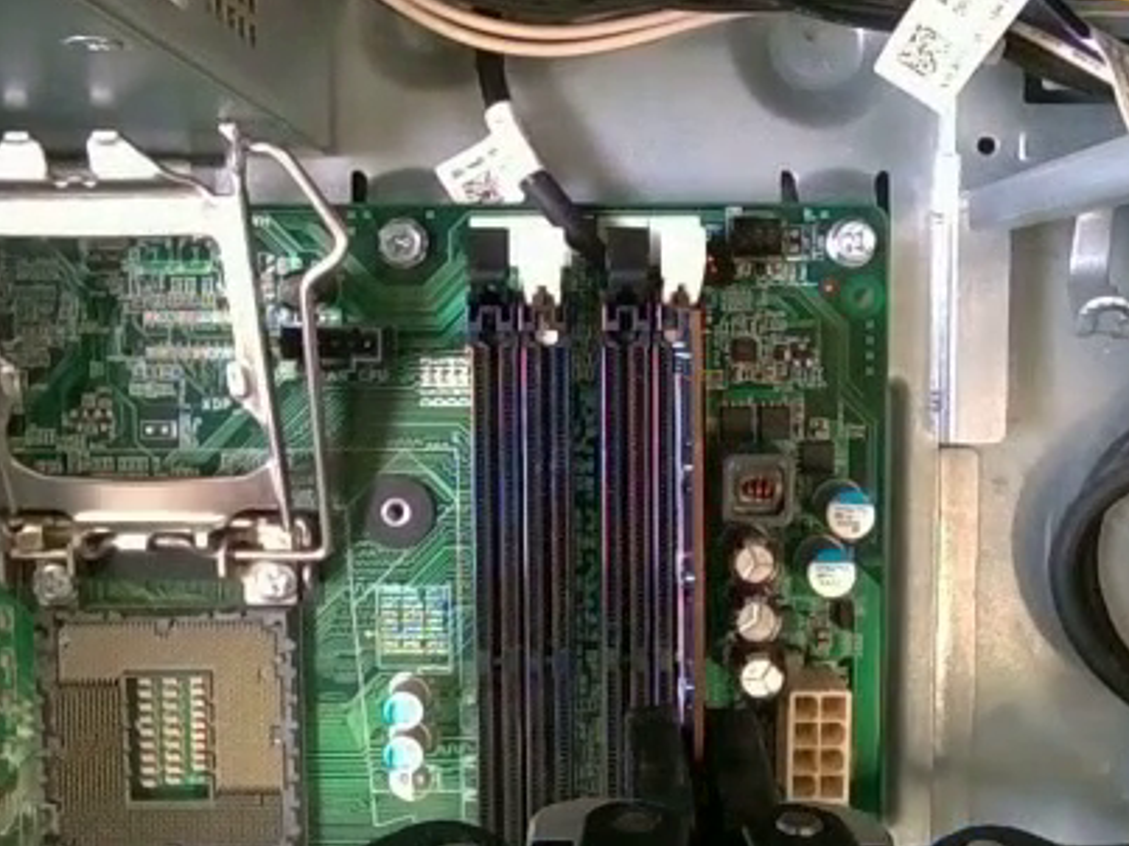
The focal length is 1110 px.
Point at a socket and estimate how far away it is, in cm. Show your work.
Location: (169, 724)
Opposite edges: (49, 739), (293, 735)
Size in the image = √((293 - 49)² + (739 - 735)²) = 244 px
True size ≈ 4.0 cm
Distance = focal length × true size / size in the image = 1110 × 4.0 / 244 = 18.2 cm
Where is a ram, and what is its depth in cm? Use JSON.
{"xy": [684, 530], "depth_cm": 16.9}
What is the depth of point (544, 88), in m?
0.18
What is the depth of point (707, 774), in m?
0.14
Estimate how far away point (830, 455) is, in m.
0.18
